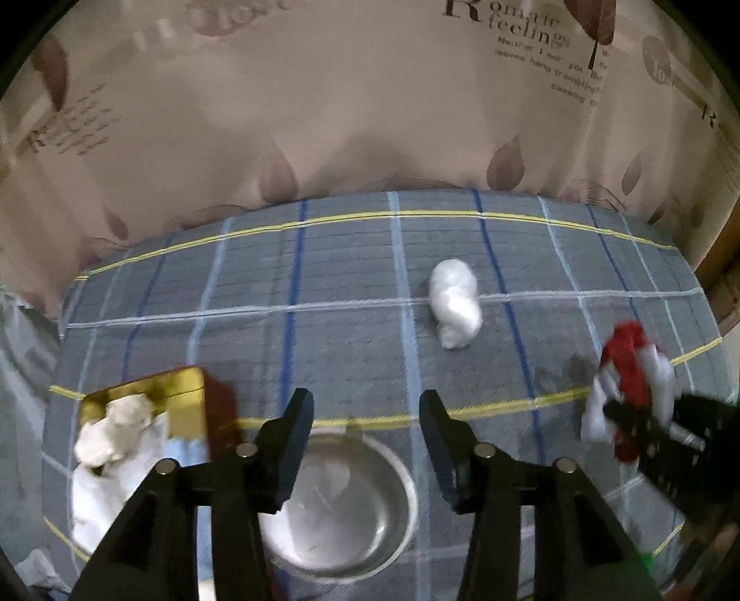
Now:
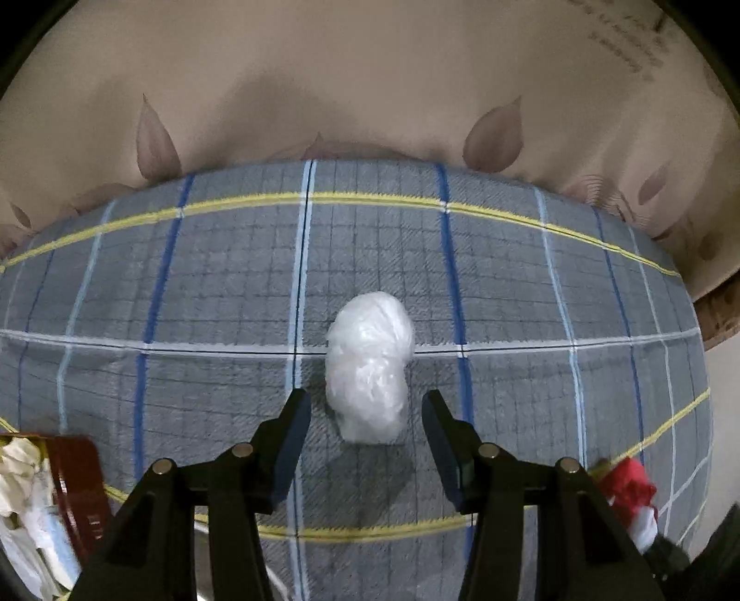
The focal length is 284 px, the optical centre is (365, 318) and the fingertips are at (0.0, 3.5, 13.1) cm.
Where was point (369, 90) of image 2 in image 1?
[425, 144]
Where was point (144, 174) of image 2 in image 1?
[265, 198]
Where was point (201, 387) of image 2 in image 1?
[341, 327]
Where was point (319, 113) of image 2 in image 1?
[396, 159]
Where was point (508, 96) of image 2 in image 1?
[509, 136]
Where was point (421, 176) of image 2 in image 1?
[463, 198]
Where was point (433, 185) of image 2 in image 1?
[472, 202]
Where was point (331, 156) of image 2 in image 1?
[403, 188]
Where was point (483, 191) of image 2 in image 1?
[504, 203]
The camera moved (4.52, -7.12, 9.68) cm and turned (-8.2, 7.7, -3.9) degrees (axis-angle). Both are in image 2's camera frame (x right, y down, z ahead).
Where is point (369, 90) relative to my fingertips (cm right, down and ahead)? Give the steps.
Same point in image 1: (425, 144)
Lens distortion: too large to triangulate
Depth ≈ 14.8 cm
Right of the camera ≈ 0.3 cm
Down from the camera ≈ -15.6 cm
Offset = (right, down, depth) − fingertips = (0.3, -15.6, 14.8) − (0.0, 3.5, 13.1) = (0.3, -19.1, 1.7) cm
Between the fingers? no
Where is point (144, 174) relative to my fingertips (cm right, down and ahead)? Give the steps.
Same point in image 1: (265, 198)
Lens distortion: too large to triangulate
Depth ≈ 17.2 cm
Right of the camera ≈ -19.8 cm
Down from the camera ≈ -13.0 cm
Offset = (right, down, depth) − fingertips = (-19.8, -13.0, 17.2) − (0.0, 3.5, 13.1) = (-19.8, -16.5, 4.1) cm
Between the fingers? no
